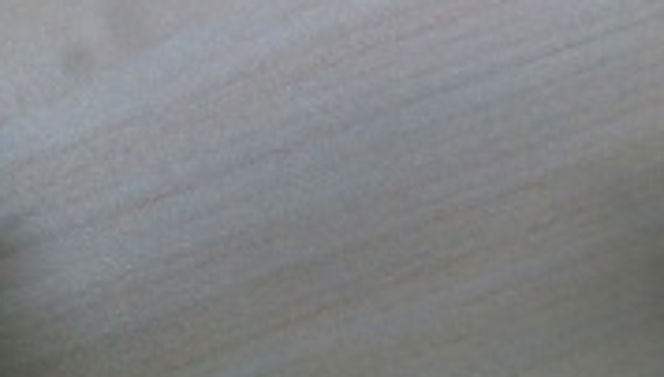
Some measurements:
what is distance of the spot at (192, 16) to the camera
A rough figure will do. ~4 in
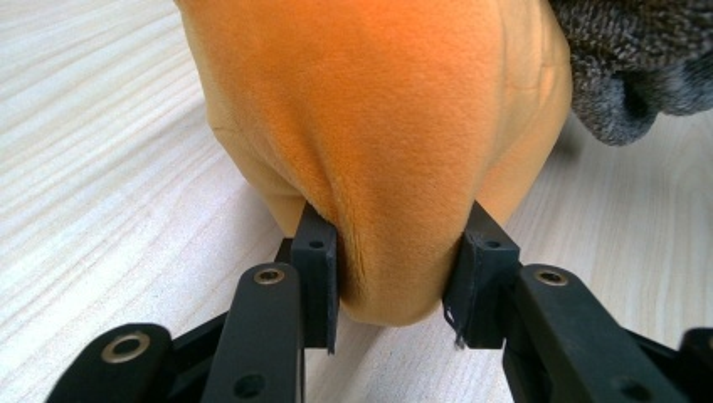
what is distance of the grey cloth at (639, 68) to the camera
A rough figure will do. ~5 in
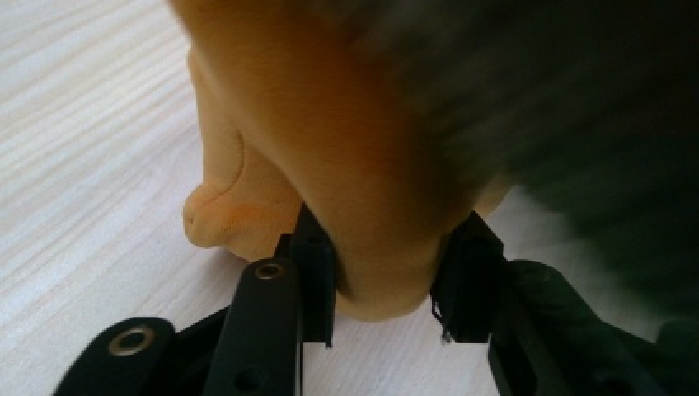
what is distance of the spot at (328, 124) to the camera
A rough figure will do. ~3 in
